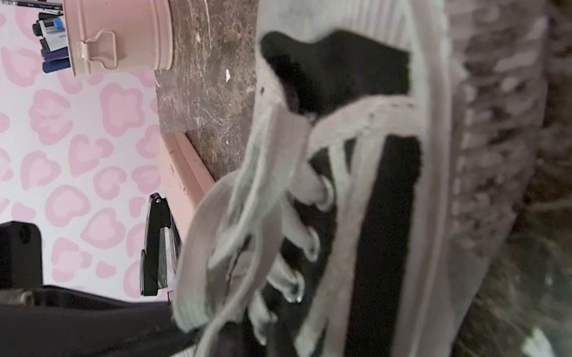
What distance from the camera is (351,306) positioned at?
0.317 feet

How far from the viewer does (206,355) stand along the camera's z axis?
0.337 feet

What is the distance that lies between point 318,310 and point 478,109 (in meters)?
0.059

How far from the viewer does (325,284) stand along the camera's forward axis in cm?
10.1

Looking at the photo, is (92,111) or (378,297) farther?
(92,111)

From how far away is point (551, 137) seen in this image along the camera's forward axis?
92 mm

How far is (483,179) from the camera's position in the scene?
86 mm

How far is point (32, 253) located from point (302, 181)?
130mm

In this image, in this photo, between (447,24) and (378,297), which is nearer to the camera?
(447,24)

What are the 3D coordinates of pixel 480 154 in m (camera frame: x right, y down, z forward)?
(0.040, -0.005, 0.084)

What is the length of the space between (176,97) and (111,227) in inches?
13.95

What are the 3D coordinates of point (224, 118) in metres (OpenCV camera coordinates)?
(-0.050, -0.046, 0.302)

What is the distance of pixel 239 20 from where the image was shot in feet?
0.796

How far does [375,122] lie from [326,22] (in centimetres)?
2.7

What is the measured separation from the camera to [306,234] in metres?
0.105

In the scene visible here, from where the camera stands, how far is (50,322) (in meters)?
0.107

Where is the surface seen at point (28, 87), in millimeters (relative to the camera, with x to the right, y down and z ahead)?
(-427, -140, 589)

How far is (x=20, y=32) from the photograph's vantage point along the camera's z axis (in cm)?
56.2

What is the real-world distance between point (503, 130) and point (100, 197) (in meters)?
0.717

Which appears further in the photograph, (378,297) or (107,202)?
(107,202)

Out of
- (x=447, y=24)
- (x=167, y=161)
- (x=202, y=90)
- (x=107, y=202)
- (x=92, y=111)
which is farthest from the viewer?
(x=107, y=202)

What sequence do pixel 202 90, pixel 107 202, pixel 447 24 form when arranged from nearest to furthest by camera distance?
pixel 447 24 → pixel 202 90 → pixel 107 202

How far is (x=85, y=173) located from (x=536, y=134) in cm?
71.0
